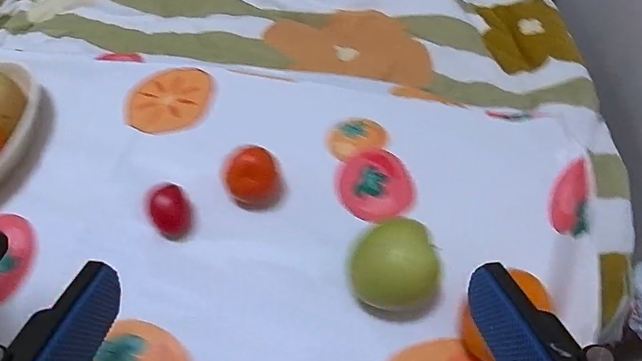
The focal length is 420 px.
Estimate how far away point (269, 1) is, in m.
0.775
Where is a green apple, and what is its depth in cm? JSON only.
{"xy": [396, 263], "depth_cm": 21.3}
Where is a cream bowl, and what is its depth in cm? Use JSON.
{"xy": [18, 146], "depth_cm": 30.3}
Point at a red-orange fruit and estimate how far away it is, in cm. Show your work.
Pixel: (252, 175)
Edges: (225, 186), (280, 170)
Apparent span = √((280 - 225)² + (186 - 170)²) = 57 px
Physical span ≈ 3.9 cm
Distance from the camera = focal length · physical span / apparent span = 420 · 3.9 / 57 = 28.7 cm
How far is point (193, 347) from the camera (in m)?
0.227
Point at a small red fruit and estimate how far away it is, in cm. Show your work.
Pixel: (169, 209)
Edges: (157, 186), (182, 237)
Apparent span = √((182 - 157)² + (237 - 186)²) = 57 px
Physical span ≈ 3.9 cm
Distance from the camera = focal length · physical span / apparent span = 420 · 3.9 / 57 = 28.7 cm
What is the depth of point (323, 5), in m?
0.742
